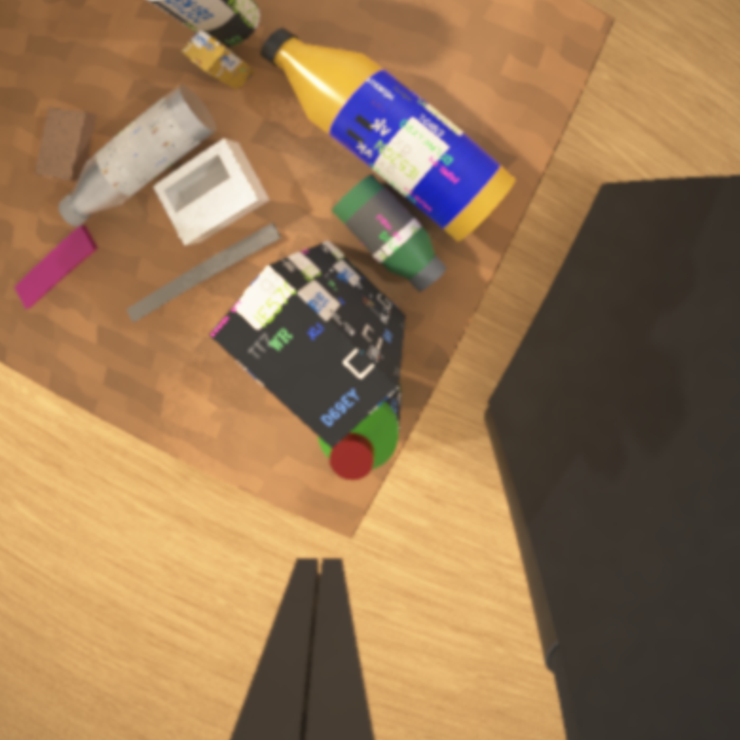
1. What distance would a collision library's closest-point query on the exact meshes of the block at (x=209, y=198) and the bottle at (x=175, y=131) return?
0.4 inches.
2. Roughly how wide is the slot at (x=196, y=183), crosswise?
0.9 inches.
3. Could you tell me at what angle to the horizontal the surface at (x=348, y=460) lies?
0°.
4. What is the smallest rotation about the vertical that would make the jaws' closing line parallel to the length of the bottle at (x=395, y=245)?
47°.
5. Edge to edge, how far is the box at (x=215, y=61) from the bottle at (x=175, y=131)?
0.9 inches.
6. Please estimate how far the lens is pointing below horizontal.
71°.
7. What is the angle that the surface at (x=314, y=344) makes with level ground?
0°.
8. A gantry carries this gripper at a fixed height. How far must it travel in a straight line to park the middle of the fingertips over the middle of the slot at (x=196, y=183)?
7.6 inches.
